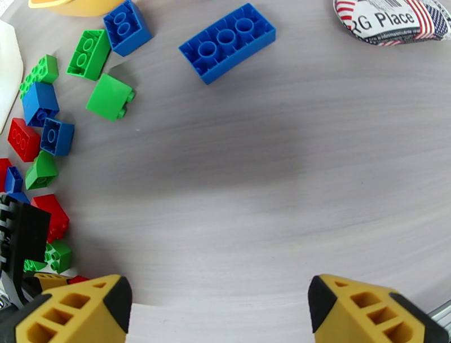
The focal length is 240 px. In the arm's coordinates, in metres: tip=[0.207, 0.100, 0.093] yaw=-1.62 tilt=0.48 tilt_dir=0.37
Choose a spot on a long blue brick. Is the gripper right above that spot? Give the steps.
Long blue brick: pixel (227, 43)
Going straight down, the gripper lands at: (250, 236)
Gap right in the picture ≈ -0.014 m
Gap up in the picture ≈ 0.141 m
Picture right, in the arm's axes = (cos(yaw), sin(yaw)) = (cos(-1.62), sin(-1.62)) = (-0.049, -0.999)
Picture up, in the arm's axes = (-sin(yaw), cos(yaw)) = (0.999, -0.049)
Move = gap right * picture right + gap up * picture up = -0.014 * (-0.049, -0.999) + 0.141 * (0.999, -0.049) = (0.142, 0.007) m
New position = tip + move = (0.207, 0.100) + (0.142, 0.007) = (0.349, 0.107) m
Distance to move = sqrt(0.142^2 + 0.007^2) = 0.142 m
Lined up (within 0.02 m)? 0.142 >= 0.02, so no
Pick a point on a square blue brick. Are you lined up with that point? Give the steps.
Square blue brick: pixel (127, 27)
Going straight down, the gripper lands at: (250, 236)
Gap right in the picture ≈ -0.101 m
Gap up in the picture ≈ 0.174 m
Picture right, in the arm's axes = (cos(yaw), sin(yaw)) = (cos(-1.62), sin(-1.62)) = (-0.049, -0.999)
Picture up, in the arm's axes = (-sin(yaw), cos(yaw)) = (0.999, -0.049)
Move = gap right * picture right + gap up * picture up = -0.101 * (-0.049, -0.999) + 0.174 * (0.999, -0.049) = (0.179, 0.092) m
New position = tip + move = (0.207, 0.100) + (0.179, 0.092) = (0.386, 0.192) m
Distance to move = sqrt(0.179^2 + 0.092^2) = 0.201 m
Lined up (within 0.02 m)? 0.201 >= 0.02, so no
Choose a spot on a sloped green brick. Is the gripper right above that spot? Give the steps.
Sloped green brick: pixel (110, 96)
Going straight down, the gripper lands at: (250, 236)
Gap right in the picture ≈ -0.104 m
Gap up in the picture ≈ 0.107 m
Picture right, in the arm's axes = (cos(yaw), sin(yaw)) = (cos(-1.62), sin(-1.62)) = (-0.049, -0.999)
Picture up, in the arm's axes = (-sin(yaw), cos(yaw)) = (0.999, -0.049)
Move = gap right * picture right + gap up * picture up = -0.104 * (-0.049, -0.999) + 0.107 * (0.999, -0.049) = (0.112, 0.099) m
New position = tip + move = (0.207, 0.100) + (0.112, 0.099) = (0.319, 0.199) m
Distance to move = sqrt(0.112^2 + 0.099^2) = 0.149 m
Lined up (within 0.02 m)? 0.149 >= 0.02, so no
